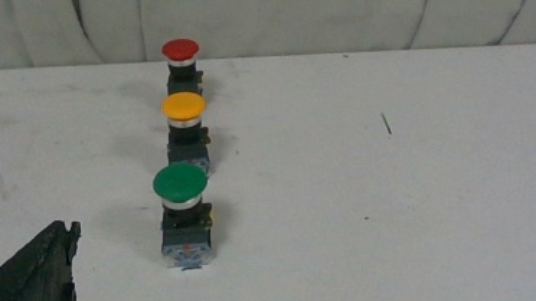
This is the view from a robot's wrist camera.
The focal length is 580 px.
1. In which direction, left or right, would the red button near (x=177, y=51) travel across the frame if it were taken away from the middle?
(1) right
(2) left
(2)
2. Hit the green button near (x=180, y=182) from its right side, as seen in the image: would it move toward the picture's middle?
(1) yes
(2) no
(2)
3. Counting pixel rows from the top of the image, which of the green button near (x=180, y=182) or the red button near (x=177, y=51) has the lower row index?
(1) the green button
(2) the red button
(2)
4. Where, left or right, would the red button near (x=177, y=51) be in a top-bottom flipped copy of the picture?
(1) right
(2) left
(2)
